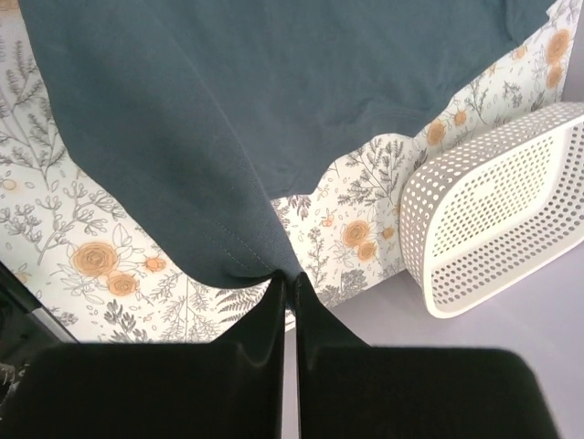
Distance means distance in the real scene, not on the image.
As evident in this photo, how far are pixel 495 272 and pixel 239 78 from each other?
0.470 m

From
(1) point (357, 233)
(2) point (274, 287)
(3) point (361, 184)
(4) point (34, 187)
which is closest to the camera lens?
(2) point (274, 287)

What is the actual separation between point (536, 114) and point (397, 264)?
0.900ft

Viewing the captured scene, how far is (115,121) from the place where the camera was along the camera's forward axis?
21.1 centimetres

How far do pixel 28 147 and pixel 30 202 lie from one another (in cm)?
4.8

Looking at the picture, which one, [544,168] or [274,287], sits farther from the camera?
[544,168]

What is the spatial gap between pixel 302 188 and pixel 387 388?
375mm

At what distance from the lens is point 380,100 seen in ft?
1.275

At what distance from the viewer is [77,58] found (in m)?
0.209

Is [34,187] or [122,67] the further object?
[34,187]

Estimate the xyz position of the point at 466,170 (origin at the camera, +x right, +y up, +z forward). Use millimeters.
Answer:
(190, 53, 390)

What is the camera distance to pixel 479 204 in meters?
0.542

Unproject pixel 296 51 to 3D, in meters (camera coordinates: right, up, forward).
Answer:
(0.004, 0.154, 0.329)

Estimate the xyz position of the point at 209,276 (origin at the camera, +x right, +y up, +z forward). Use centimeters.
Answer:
(-4.3, -3.0, 18.7)

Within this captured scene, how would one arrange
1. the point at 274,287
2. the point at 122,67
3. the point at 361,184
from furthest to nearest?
the point at 361,184, the point at 122,67, the point at 274,287

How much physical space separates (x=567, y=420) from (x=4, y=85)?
622 mm

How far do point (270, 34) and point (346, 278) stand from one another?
33.0 centimetres

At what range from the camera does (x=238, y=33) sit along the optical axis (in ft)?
0.991

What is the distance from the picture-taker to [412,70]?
0.388 metres

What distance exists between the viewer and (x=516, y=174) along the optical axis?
0.544 metres

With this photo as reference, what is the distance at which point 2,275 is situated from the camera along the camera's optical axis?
0.319m

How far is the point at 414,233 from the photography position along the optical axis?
44.6 centimetres

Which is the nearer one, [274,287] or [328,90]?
[274,287]
